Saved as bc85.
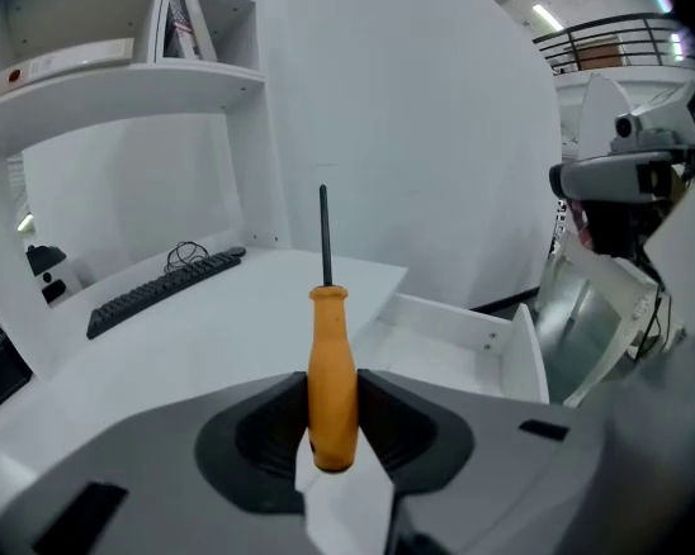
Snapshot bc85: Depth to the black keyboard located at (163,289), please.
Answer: About 326 mm.
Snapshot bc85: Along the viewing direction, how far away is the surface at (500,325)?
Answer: That's 292 mm.
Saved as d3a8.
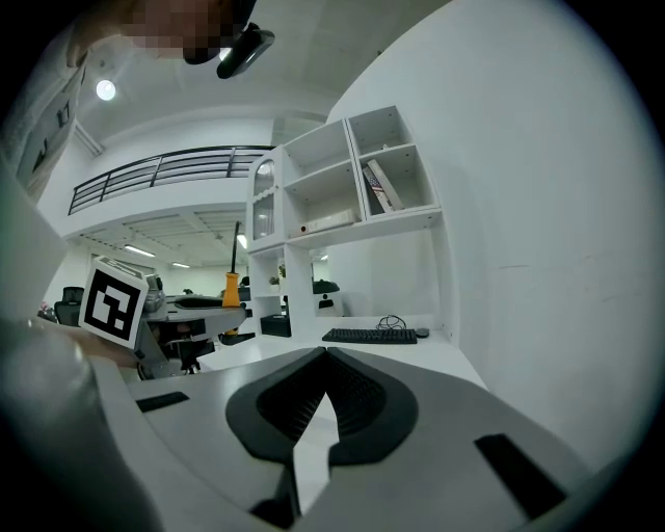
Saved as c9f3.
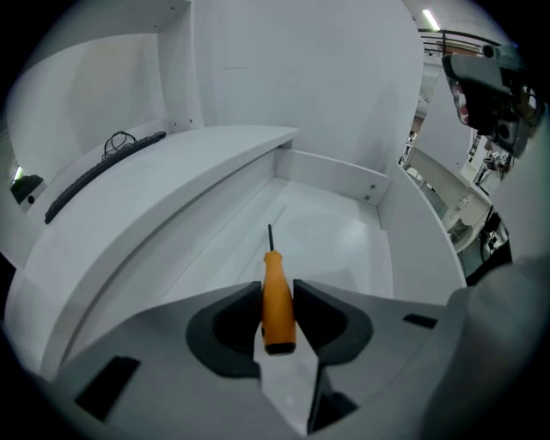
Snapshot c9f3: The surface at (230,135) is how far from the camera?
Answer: 209 mm, roughly.
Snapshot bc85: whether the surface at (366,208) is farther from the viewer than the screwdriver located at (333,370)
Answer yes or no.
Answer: yes
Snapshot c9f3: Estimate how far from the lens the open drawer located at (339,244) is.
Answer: Around 179 mm.
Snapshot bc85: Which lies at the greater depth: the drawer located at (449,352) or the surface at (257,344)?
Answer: I'd go with the drawer located at (449,352).
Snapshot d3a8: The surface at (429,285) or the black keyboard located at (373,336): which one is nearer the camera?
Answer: The black keyboard located at (373,336) sits closer.
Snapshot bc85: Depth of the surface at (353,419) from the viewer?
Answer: I'd say 84 mm.
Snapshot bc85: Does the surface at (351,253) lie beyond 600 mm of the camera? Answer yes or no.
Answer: yes
